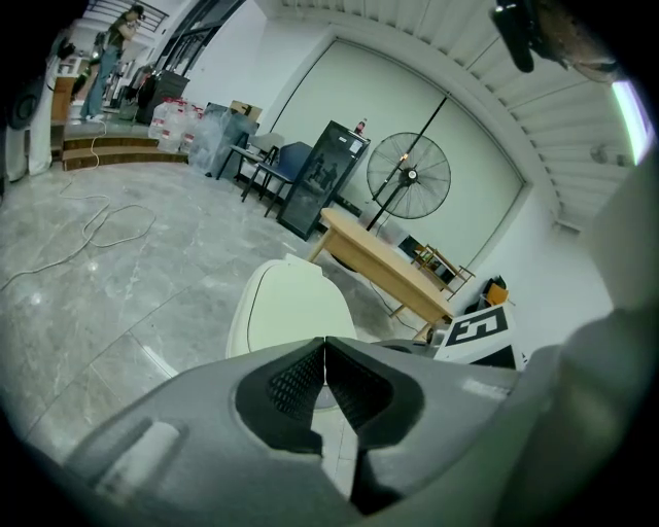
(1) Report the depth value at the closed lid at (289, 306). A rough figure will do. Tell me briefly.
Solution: Its depth is about 0.25 m.
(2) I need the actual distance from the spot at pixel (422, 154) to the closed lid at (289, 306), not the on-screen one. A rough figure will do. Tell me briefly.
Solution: Looks like 1.61 m.
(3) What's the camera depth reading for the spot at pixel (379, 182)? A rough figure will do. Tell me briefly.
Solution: 1.29 m or so.
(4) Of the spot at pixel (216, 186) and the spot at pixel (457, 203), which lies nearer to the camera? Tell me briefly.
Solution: The spot at pixel (216, 186), I think.
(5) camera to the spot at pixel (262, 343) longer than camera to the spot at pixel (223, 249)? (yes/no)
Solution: No.
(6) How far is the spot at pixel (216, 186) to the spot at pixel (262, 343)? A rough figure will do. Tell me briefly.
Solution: It's about 1.82 m.
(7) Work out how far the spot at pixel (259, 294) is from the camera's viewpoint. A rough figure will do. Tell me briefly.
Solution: 0.24 m or so.
